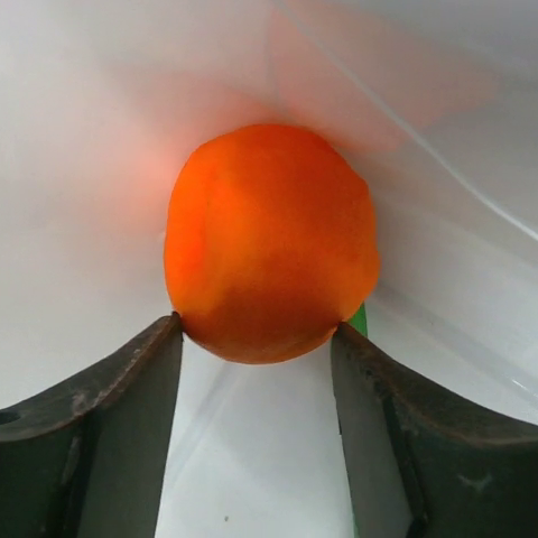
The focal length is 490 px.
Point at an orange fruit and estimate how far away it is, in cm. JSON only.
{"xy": [271, 254], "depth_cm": 13.4}
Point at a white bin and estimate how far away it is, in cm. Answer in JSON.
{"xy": [532, 118], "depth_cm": 14.7}
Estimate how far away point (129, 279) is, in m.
0.20
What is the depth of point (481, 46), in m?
0.15
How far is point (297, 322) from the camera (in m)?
0.14
